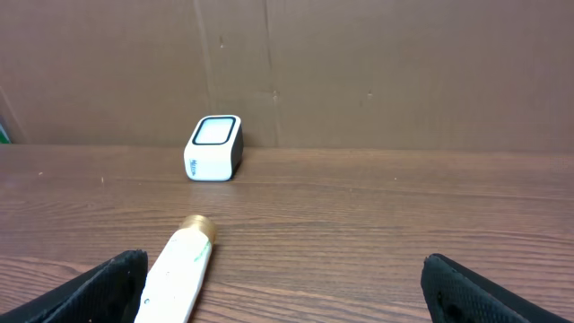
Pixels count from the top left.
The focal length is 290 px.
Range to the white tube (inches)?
11.4 inches
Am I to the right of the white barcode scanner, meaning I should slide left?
Yes
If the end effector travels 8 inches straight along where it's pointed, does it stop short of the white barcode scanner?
Yes
